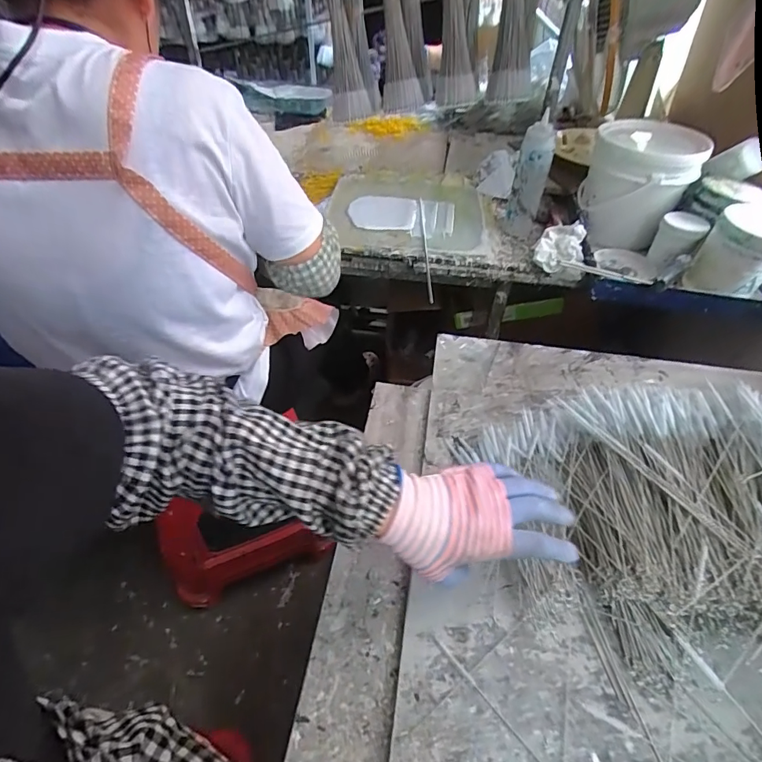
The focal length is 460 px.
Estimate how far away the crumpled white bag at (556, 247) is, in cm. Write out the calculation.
Edge pixels: (532, 257), (583, 257)
Physical size ≈ 9.7 cm
Size in pixels = 583 − 532 = 51 px
Depth = focal length × physical size ÷ size in pixels = 460 × 9.7 ÷ 51 = 87.5 cm
